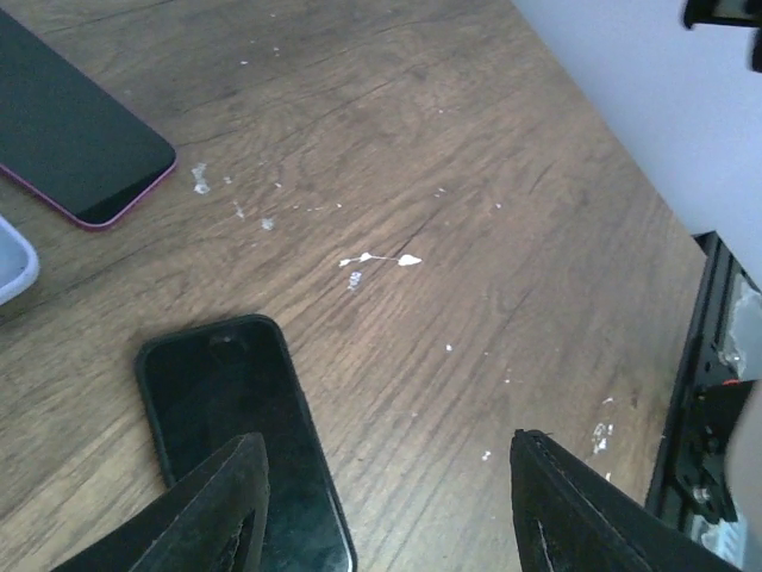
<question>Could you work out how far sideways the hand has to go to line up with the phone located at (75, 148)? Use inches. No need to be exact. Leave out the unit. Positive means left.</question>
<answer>6</answer>
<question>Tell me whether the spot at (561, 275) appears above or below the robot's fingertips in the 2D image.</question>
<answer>above</answer>
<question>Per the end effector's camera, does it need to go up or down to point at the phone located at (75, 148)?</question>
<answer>up</answer>
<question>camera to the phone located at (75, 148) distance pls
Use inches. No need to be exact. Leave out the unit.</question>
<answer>10</answer>
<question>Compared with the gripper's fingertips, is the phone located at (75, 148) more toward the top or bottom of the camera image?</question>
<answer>top</answer>
